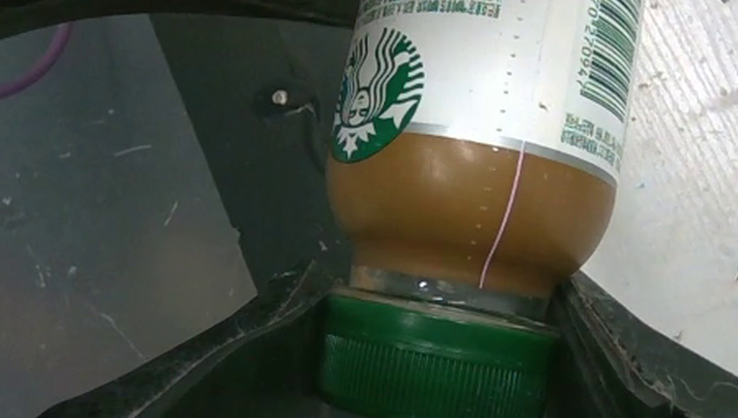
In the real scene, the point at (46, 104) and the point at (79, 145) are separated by 35 mm, point to point.
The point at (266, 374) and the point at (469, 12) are 59 mm apart.
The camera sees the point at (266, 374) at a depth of 95 mm.
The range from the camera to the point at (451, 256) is 108 mm.
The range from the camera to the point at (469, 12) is 106 mm.
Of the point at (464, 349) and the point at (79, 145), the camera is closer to the point at (464, 349).
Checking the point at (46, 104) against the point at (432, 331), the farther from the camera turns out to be the point at (46, 104).
